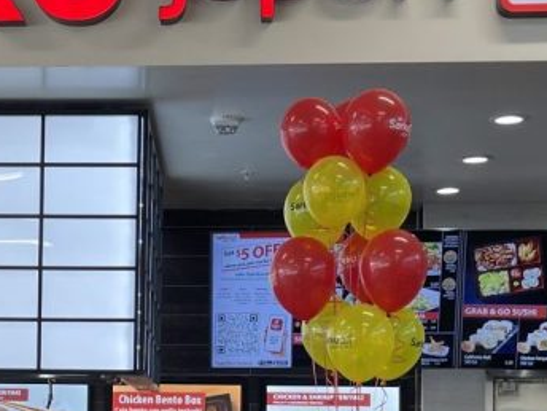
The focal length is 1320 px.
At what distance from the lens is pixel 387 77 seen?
564 cm

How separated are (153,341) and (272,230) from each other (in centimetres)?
286

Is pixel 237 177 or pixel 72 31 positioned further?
pixel 237 177

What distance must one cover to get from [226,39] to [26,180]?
4.11 feet

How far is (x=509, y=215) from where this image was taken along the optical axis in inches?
384

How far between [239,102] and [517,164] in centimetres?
254

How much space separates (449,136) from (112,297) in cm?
217

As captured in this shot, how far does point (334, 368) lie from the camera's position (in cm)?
491

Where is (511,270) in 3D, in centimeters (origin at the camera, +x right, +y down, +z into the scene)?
(148, 41, 854)

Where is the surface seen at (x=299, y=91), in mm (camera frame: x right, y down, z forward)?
(109, -494, 5840)

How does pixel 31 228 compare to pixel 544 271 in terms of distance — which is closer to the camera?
pixel 31 228

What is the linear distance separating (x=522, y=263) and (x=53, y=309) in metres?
3.62

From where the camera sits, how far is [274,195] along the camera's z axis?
364 inches

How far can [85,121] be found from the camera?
6065mm

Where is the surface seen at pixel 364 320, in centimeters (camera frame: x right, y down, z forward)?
(32, 42, 479)

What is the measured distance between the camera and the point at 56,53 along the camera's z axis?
5.39 metres

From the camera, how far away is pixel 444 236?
8.60 m

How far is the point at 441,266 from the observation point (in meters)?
8.63

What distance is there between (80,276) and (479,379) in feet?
14.5

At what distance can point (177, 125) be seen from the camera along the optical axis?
6.63 m
